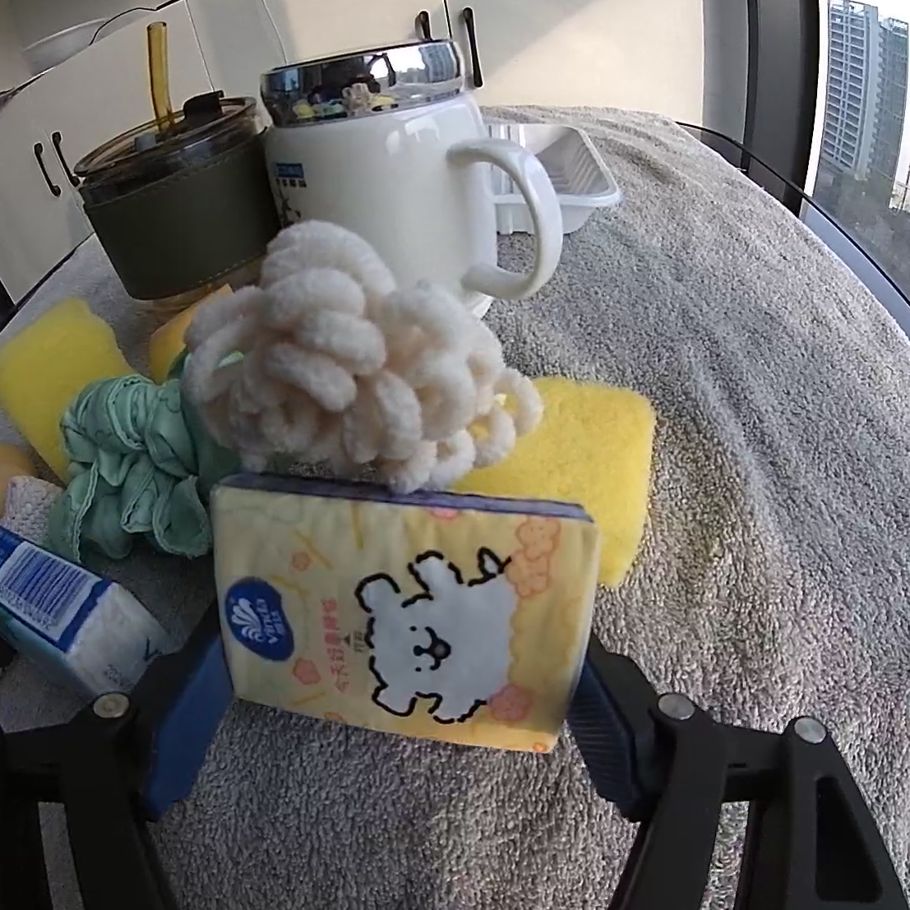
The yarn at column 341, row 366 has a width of 4.7 cm.
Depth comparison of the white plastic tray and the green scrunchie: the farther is the white plastic tray.
